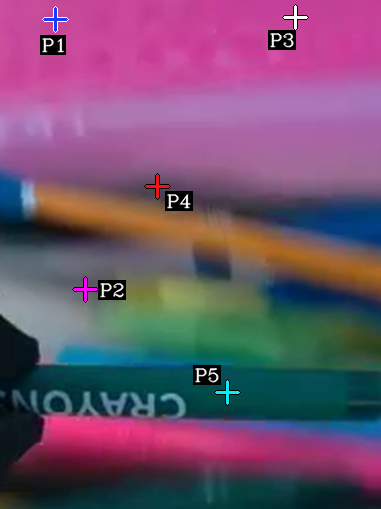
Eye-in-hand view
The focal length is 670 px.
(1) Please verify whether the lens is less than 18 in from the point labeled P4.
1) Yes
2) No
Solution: 1) Yes
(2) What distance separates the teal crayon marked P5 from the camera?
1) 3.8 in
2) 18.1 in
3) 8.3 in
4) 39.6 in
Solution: 1) 3.8 in
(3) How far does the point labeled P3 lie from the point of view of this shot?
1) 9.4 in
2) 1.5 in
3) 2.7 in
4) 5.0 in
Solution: 1) 9.4 in
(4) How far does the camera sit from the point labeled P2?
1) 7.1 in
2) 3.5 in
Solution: 1) 7.1 in
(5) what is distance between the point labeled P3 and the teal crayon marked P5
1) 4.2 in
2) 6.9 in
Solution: 2) 6.9 in
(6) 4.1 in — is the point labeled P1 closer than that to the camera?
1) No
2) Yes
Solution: 1) No
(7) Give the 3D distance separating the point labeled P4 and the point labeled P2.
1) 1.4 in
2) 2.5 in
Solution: 1) 1.4 in
